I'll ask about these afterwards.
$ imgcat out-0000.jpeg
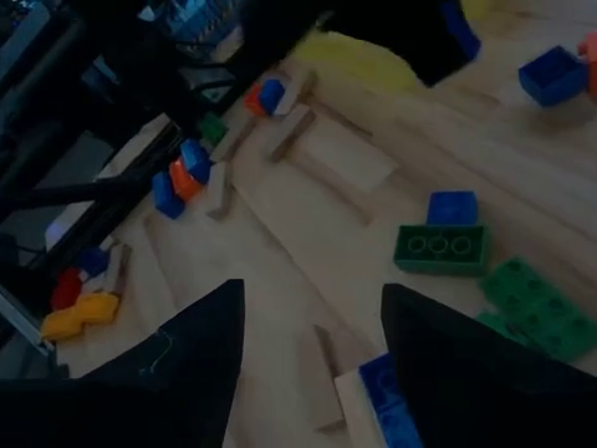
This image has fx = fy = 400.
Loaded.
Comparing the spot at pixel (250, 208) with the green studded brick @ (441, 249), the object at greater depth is the spot at pixel (250, 208).
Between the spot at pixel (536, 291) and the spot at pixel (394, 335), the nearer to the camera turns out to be the spot at pixel (394, 335).
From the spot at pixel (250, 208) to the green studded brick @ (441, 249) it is 22.9 centimetres.
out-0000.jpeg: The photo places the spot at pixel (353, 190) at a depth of 40.0 centimetres.
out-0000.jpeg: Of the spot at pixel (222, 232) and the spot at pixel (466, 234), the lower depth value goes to the spot at pixel (466, 234).
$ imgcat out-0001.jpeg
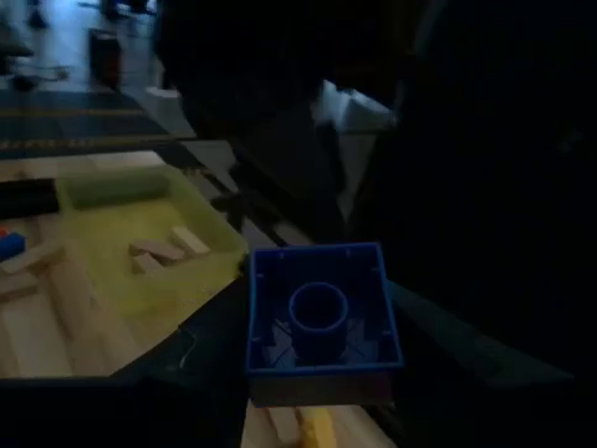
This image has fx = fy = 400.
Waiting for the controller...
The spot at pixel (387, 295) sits 9.6 centimetres from the camera.
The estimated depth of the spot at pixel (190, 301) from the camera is 52.2 centimetres.
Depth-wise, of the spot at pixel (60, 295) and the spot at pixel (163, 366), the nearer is the spot at pixel (163, 366).
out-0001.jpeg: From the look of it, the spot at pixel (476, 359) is 6.6 centimetres from the camera.
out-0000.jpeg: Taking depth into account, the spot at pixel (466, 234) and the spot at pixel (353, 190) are 12.8 centimetres apart.
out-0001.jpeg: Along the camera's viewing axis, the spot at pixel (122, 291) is 44.8 centimetres out.
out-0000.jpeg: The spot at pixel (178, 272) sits 47.8 centimetres from the camera.
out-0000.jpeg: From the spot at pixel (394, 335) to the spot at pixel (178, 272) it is 41.7 centimetres.
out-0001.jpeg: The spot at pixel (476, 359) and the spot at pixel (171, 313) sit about 48.0 centimetres from each other.
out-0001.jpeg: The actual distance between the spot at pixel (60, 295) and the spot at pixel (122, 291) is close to 9.0 centimetres.
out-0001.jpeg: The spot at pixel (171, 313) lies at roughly 49.8 centimetres from the camera.
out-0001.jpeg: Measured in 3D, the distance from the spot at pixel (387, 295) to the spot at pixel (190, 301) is 46.3 centimetres.
